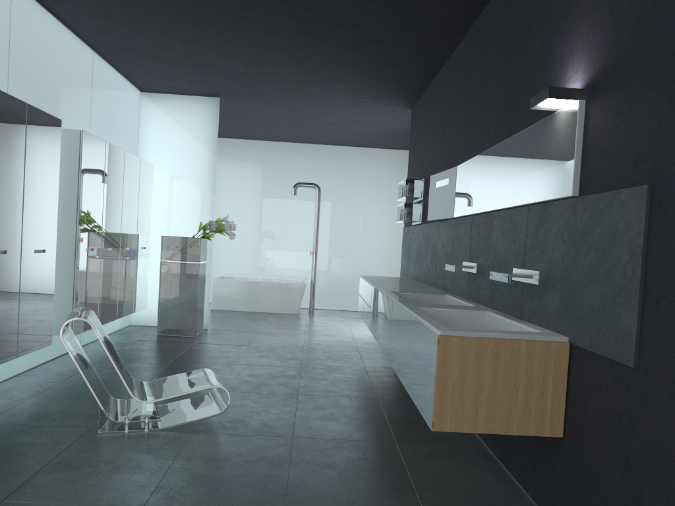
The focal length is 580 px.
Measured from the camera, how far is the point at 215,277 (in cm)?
1335

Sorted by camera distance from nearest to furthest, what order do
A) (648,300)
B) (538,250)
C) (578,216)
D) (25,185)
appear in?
(648,300), (578,216), (538,250), (25,185)

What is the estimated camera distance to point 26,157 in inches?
200

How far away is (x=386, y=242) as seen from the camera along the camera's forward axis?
1346cm

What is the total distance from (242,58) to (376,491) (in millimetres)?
5669

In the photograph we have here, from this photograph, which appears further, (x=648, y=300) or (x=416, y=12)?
(x=416, y=12)

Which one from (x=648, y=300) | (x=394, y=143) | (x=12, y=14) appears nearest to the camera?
(x=648, y=300)

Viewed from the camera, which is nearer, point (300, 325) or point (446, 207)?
point (446, 207)

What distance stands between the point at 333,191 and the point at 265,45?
665cm

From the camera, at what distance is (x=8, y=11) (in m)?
5.38

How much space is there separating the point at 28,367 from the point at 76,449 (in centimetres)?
257

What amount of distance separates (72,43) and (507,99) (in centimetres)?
506

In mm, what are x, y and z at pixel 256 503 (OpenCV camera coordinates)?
(-470, 1371, 3376)

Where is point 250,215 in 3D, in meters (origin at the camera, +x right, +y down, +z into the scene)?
(-1.99, -1.14, 13.33)

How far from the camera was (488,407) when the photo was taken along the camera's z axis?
10.5 ft

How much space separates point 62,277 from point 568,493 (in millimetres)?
5345

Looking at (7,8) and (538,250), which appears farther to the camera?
(7,8)

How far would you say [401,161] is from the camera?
1341 cm

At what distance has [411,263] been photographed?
856 centimetres

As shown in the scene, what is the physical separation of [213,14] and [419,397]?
448 cm

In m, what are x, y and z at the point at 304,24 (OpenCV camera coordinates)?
(-0.35, -2.52, 6.10)

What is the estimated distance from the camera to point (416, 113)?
900 centimetres

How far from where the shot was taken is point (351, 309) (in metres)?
13.5
